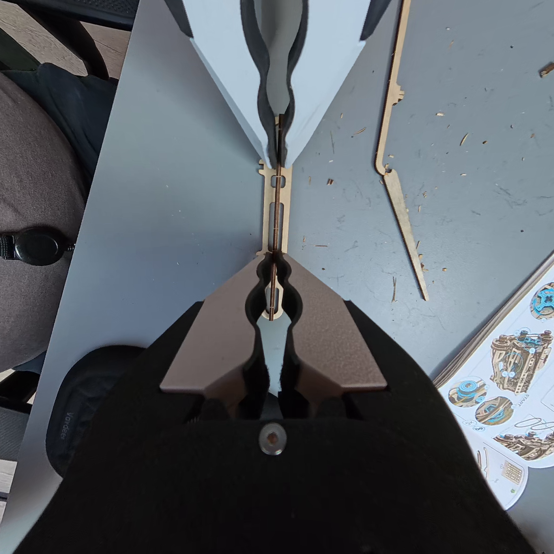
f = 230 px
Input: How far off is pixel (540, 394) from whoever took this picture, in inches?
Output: 7.4 in
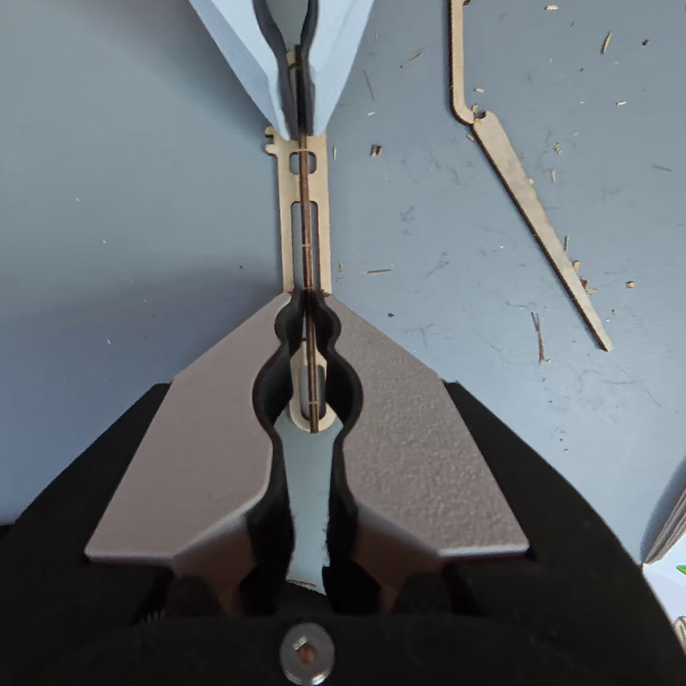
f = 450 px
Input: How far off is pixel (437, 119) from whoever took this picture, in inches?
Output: 6.3 in
